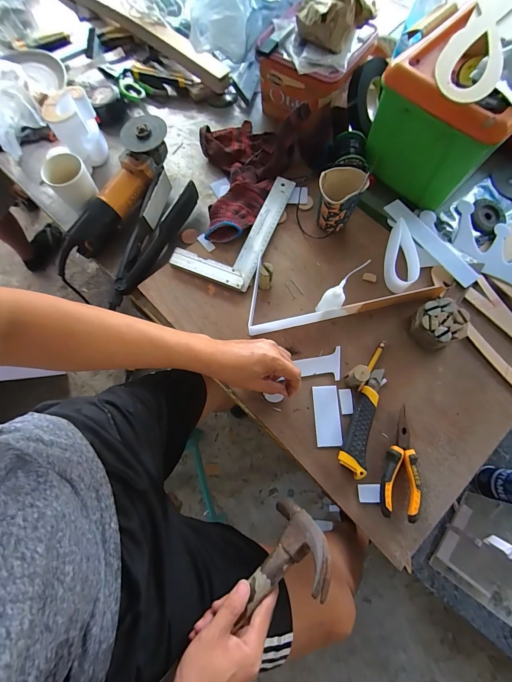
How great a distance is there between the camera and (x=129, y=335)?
1.198ft

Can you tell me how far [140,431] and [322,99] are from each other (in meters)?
0.719

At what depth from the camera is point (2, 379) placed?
96.9cm

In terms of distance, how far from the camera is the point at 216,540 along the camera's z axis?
0.478 m

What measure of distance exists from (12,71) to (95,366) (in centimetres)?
70.5

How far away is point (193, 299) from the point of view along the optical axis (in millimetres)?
536

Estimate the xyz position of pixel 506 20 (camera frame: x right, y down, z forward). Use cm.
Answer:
(37.6, -48.2, 45.2)

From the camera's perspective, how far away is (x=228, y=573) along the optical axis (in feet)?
1.419

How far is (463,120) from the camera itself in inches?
17.27

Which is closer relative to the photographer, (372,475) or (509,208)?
(372,475)

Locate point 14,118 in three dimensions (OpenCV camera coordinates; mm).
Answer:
(-498, -460, 622)

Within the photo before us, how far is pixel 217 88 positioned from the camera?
2.267 feet

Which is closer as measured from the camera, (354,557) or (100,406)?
(100,406)

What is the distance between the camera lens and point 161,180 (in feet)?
1.851

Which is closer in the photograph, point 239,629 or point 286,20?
point 239,629

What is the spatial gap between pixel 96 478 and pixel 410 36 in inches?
33.27

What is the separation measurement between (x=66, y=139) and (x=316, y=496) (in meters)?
1.233

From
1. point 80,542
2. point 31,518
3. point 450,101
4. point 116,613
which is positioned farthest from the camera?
point 450,101

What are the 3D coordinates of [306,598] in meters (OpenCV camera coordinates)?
(0.081, 0.413, 0.483)

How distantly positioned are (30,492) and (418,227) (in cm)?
70.9

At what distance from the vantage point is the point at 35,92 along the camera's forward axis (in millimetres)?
642

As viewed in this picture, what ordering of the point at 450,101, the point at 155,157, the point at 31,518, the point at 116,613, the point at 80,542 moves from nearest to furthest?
1. the point at 31,518
2. the point at 80,542
3. the point at 116,613
4. the point at 450,101
5. the point at 155,157

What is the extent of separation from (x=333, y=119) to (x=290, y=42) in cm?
16.8
